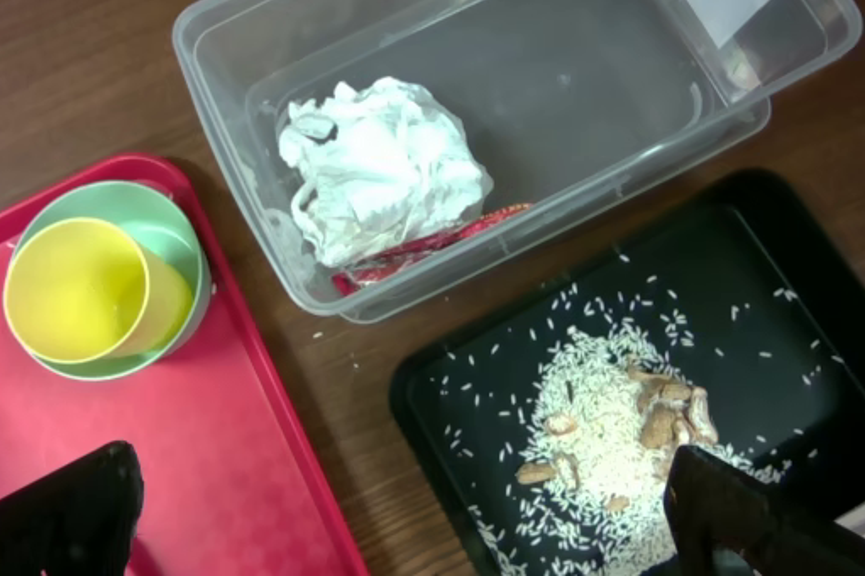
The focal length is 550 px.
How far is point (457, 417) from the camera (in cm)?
34.1
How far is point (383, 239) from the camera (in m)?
0.341
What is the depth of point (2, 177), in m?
0.390
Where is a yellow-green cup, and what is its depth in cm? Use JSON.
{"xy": [97, 297], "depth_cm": 32.8}
